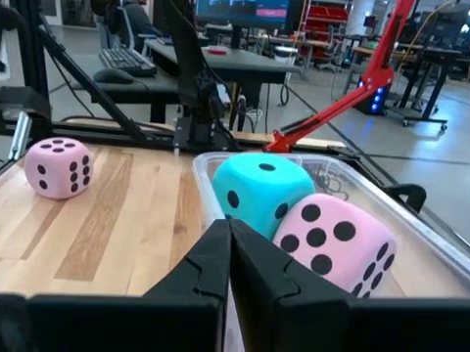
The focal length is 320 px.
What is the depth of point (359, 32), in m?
5.01
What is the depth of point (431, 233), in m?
0.27
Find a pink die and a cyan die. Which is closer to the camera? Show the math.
Pink die: pixel (338, 241), depth ~ 25.5 cm
Cyan die: pixel (261, 184), depth ~ 29.2 cm
Depths: 25.5 < 29.2
Answer: pink die
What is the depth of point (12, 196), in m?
0.51
